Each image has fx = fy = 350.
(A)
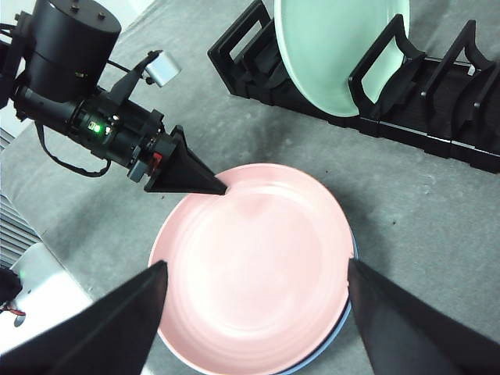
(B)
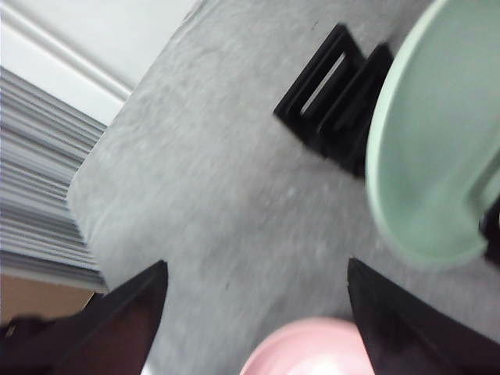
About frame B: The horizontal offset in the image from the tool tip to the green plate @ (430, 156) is 0.117 metres right.
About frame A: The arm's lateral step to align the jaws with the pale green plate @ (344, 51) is 0.098 metres right.
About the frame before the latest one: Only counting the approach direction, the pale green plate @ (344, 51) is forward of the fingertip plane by 0.321 metres.
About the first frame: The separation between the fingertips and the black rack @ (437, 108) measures 0.320 metres.
